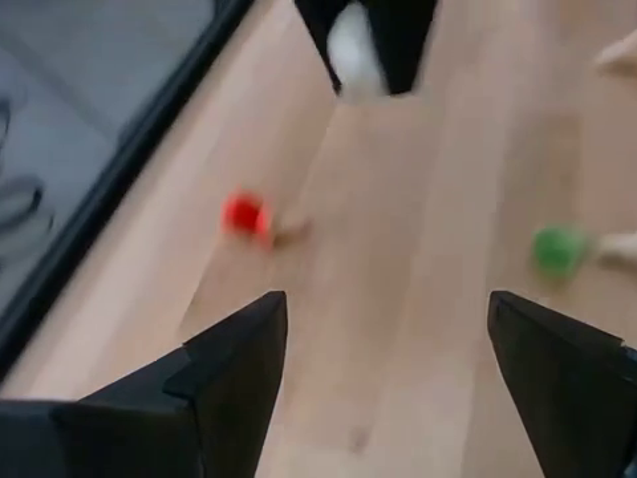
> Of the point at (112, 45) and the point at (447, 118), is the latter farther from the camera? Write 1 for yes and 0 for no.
0
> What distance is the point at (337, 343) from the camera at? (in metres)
0.25
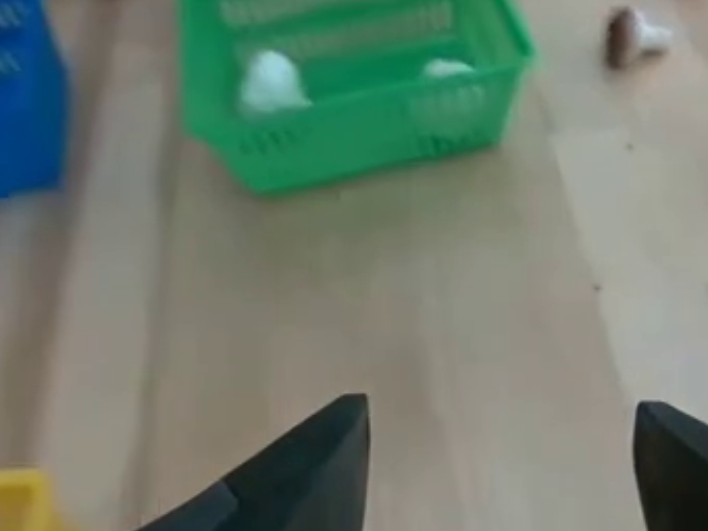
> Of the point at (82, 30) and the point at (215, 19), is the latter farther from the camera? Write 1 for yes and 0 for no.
0
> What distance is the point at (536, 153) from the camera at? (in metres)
0.33
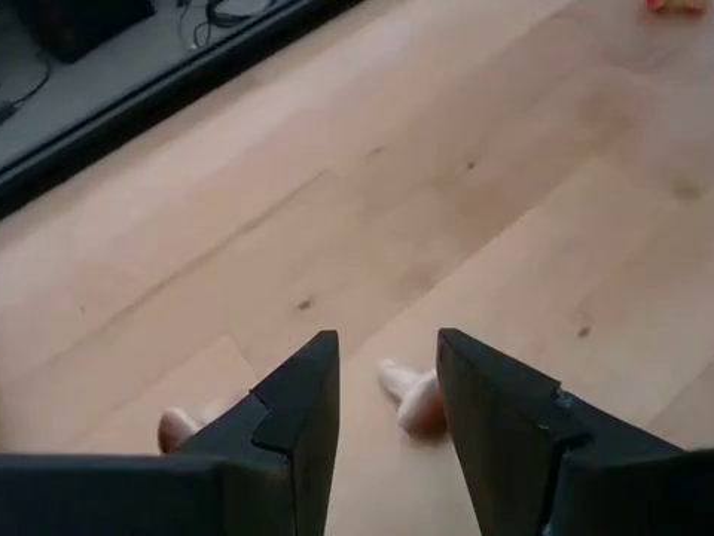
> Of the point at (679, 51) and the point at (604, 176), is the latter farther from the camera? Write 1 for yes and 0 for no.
0
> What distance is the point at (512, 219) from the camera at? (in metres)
0.23
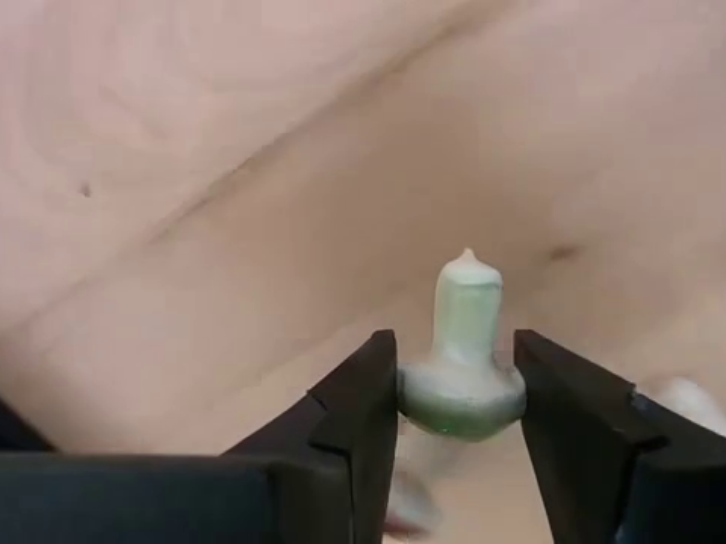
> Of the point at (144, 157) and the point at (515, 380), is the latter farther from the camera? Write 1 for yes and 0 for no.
0
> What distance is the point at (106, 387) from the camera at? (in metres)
0.14
